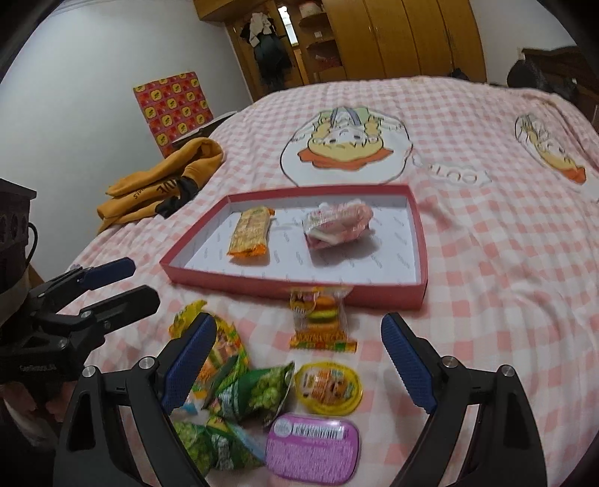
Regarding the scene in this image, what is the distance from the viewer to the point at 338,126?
18.89 inches

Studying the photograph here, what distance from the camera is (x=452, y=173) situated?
0.293 m

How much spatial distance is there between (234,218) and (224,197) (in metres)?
0.042

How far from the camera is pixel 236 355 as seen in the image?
0.151 m

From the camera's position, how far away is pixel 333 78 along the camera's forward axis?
2.094 metres

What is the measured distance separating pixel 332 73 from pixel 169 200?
2.591m

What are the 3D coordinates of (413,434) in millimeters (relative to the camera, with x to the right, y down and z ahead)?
(71, 115, 97)

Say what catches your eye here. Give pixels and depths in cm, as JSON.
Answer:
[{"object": "red tray", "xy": [421, 239], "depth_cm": 18.8}, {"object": "burger candy packet", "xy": [322, 318], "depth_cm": 15.6}]

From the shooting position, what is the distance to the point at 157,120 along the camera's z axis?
1.514m

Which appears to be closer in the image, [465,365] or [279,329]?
[465,365]

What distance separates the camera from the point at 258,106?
668 millimetres

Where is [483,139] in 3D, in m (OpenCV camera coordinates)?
(0.394, -0.240, 0.332)

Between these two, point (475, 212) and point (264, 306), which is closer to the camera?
point (264, 306)

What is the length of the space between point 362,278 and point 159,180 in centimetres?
57.1

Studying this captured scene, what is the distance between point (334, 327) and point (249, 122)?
659 millimetres

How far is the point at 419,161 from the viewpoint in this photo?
0.308m

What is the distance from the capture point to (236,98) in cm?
253.3

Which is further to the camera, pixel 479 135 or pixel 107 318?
pixel 479 135
